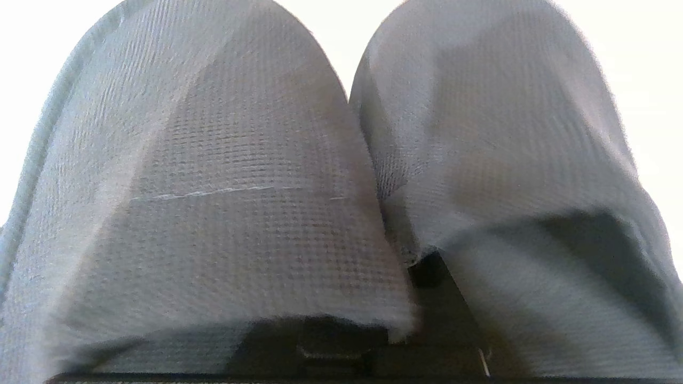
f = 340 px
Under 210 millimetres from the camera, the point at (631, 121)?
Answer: No.
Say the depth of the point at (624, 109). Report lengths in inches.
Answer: 15.3 inches from the camera.
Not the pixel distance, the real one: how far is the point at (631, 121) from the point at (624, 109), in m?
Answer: Close to 0.017 metres.
